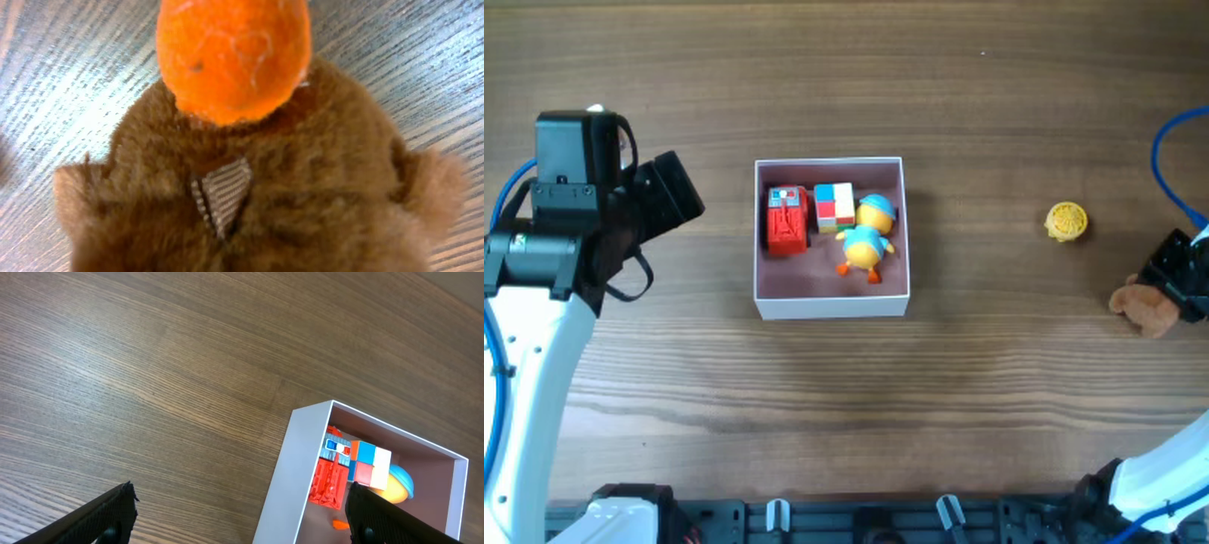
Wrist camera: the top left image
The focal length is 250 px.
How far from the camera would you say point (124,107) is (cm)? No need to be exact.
It's about 9 centimeters away.
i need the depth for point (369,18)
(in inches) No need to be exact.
About 3 inches from the camera.
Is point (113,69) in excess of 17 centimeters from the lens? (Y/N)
N
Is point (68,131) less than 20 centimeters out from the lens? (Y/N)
Y
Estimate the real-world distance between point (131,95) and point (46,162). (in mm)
About 57 millimeters apart.
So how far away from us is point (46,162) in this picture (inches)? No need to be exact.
Roughly 4 inches.
